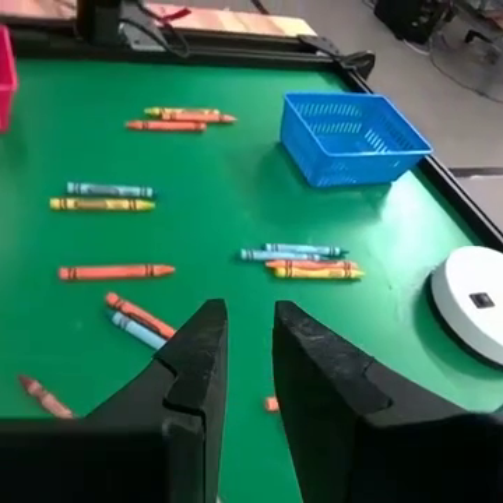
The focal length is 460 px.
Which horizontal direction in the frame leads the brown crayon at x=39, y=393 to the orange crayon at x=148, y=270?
Right.
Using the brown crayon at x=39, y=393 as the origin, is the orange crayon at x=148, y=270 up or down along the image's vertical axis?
Up.
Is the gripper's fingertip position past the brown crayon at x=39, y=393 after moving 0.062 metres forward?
No.
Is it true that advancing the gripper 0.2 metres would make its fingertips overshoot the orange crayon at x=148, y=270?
No.
